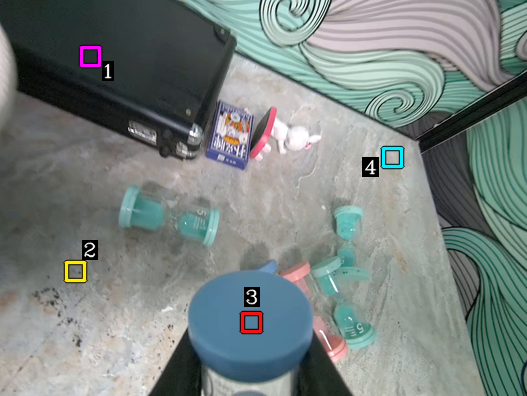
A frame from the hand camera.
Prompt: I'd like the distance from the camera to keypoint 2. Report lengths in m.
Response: About 0.206 m

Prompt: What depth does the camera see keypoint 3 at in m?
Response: About 0.071 m

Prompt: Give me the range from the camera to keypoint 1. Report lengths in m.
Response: About 0.226 m

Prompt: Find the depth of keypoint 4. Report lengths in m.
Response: About 0.531 m

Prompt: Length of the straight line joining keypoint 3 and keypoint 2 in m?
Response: About 0.232 m

